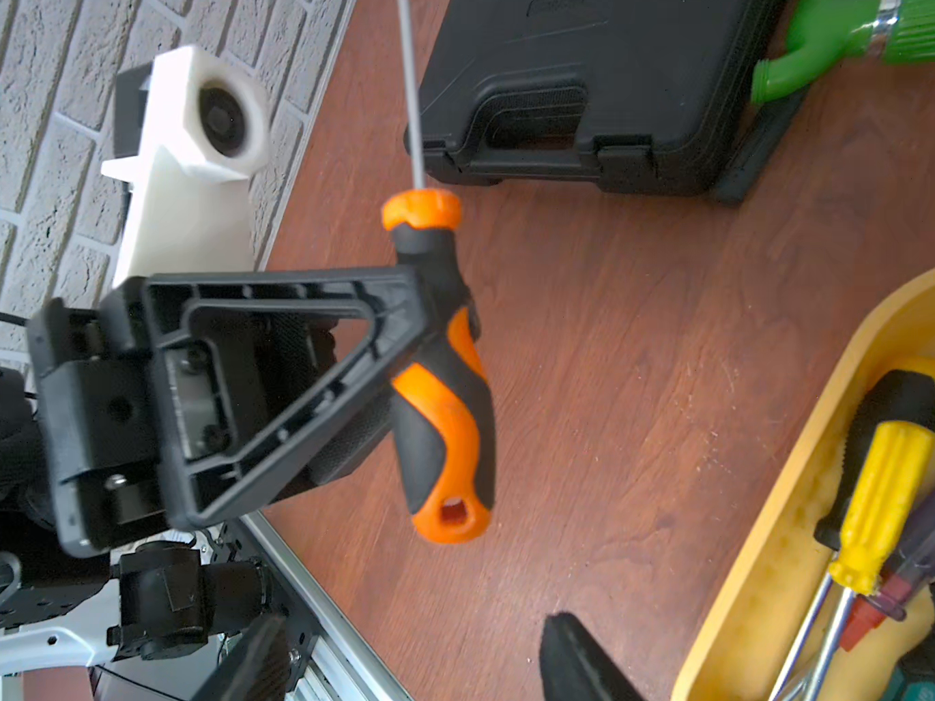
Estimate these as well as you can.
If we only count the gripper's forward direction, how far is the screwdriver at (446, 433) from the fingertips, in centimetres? Something like 3.3 centimetres.
